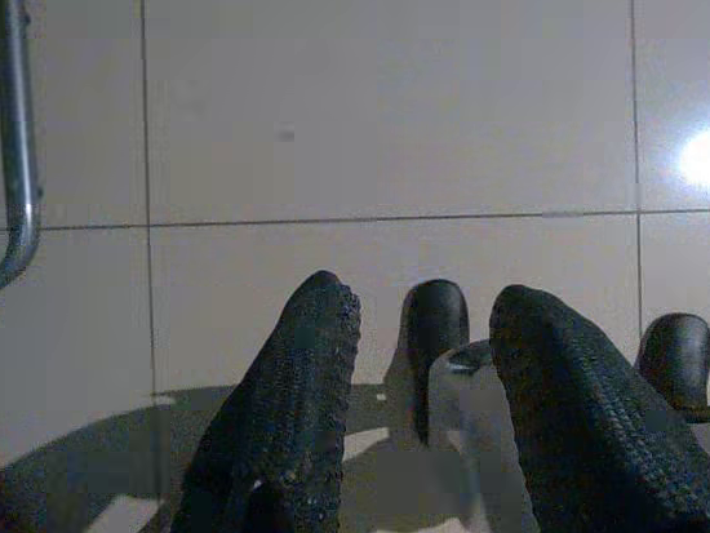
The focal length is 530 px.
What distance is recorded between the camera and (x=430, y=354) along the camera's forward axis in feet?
1.905

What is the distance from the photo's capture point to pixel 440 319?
585 millimetres

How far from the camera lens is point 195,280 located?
0.622m

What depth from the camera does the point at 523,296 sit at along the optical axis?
91mm

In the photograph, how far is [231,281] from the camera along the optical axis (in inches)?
24.40

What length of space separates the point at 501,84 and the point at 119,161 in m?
0.457

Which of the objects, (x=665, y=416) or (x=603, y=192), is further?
(x=603, y=192)

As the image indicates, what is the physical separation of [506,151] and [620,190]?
0.145 metres

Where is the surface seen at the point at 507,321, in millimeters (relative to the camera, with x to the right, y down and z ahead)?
(28, 10, 93)

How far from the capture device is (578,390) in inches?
2.70

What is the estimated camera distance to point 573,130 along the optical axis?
1.970 ft

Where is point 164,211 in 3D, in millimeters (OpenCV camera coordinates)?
(-224, -65, 619)

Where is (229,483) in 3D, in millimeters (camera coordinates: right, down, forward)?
(-15, 25, 61)

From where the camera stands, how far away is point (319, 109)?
60.9cm

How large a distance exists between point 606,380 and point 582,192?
1.946 ft

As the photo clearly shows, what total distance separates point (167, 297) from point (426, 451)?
357mm

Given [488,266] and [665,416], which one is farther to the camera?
[488,266]

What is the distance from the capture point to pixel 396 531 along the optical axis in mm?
606

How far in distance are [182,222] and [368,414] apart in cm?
31.6

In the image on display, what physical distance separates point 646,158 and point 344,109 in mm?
366

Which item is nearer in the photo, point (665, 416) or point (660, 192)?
point (665, 416)
